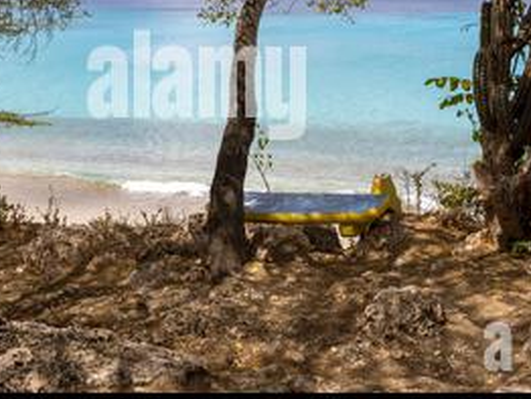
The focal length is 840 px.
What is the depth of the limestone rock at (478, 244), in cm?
550.0
